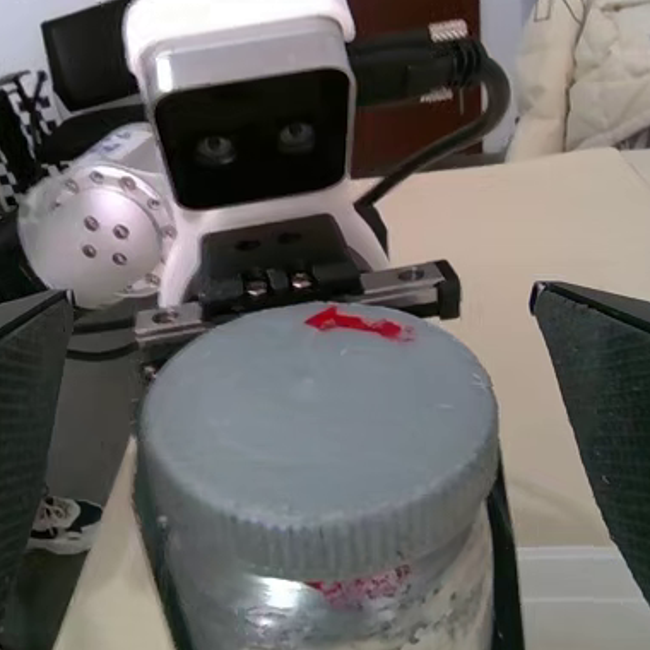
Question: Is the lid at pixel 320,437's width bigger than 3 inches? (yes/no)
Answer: No

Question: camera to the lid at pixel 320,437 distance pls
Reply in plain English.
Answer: The camera sees the lid at pixel 320,437 at a depth of 3.1 inches.

